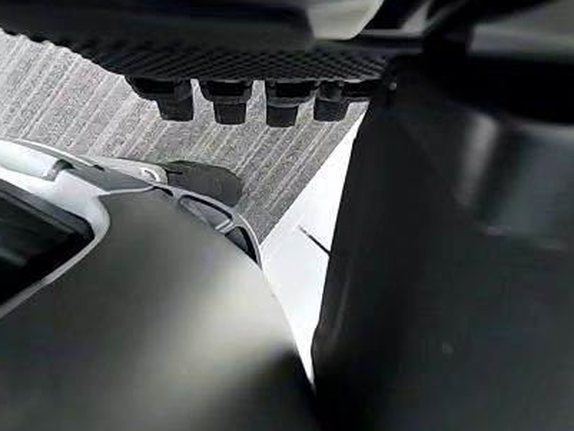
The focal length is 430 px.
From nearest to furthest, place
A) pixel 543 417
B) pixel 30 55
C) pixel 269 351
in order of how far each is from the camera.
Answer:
pixel 543 417 < pixel 269 351 < pixel 30 55

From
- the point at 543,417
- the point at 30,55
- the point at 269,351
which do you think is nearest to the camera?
the point at 543,417

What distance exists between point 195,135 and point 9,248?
49.8 cm

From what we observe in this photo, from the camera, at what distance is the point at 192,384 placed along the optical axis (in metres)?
0.06

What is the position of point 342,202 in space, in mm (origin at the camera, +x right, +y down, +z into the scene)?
(9, -2, 71)

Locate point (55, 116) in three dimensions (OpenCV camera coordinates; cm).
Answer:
(-29.9, -12.7, 52.2)

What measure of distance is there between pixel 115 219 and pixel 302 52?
0.07 metres

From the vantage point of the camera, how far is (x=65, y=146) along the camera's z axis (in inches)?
21.09

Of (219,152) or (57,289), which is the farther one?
(219,152)

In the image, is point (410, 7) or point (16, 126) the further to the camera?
point (16, 126)

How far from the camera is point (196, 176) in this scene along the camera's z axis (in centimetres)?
56.9

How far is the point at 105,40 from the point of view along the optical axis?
6.1 centimetres

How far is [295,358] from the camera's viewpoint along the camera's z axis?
84 mm

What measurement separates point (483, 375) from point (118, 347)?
0.158 feet

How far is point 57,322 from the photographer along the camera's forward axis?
0.06m

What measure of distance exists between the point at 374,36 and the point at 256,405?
2.26 inches

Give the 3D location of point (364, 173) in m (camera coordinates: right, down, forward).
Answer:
(0.011, -0.006, 0.062)

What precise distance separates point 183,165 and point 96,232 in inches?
18.86

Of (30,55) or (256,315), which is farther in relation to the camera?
(30,55)

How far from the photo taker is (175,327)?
7.2cm

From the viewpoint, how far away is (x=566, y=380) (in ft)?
0.16

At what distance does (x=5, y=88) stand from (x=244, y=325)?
57.2 cm

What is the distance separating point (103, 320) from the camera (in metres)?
0.07
